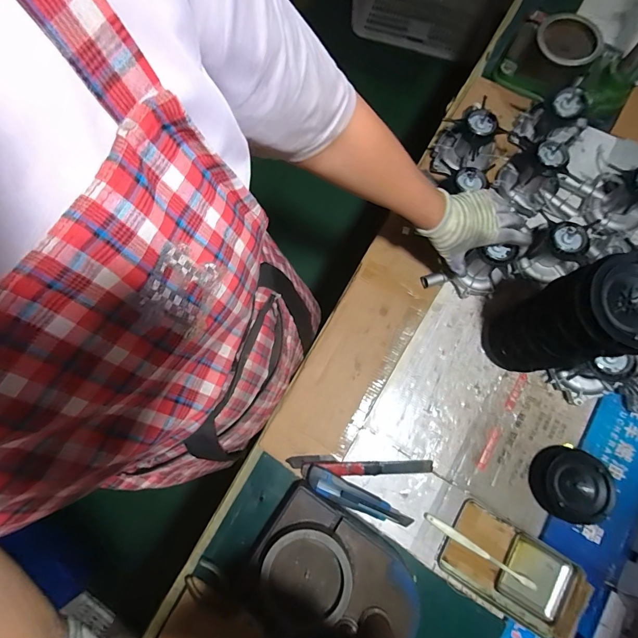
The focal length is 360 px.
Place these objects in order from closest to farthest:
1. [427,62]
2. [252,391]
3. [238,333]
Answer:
[238,333] < [252,391] < [427,62]

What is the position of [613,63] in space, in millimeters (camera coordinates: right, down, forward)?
(576, -499, 695)

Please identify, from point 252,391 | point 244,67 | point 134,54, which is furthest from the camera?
point 252,391

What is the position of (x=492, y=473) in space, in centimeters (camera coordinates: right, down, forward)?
(28.8, 25.6, 59.0)

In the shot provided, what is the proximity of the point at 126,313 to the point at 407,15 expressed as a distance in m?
2.087

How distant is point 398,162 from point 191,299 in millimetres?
311

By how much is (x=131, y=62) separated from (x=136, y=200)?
51 mm

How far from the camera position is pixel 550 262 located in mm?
627

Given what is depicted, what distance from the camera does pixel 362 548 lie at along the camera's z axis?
0.533 m

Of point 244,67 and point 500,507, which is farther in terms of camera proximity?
point 500,507

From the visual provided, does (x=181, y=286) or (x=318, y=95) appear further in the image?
(x=318, y=95)

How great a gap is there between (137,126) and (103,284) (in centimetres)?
7.0

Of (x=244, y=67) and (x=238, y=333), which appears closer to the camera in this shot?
(x=244, y=67)

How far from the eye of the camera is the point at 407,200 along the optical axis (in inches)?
17.47

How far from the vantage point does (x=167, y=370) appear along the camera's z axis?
211 millimetres

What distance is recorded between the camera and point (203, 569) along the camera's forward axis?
570 mm

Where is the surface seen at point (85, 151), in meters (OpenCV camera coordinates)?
(-0.090, -0.064, 0.137)

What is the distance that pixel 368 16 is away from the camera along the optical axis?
178.1 centimetres

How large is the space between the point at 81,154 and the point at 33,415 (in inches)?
4.44

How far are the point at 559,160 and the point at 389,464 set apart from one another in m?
0.596

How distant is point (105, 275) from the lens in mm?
161

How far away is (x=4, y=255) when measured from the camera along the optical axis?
13.4cm

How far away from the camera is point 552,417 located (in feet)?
1.988
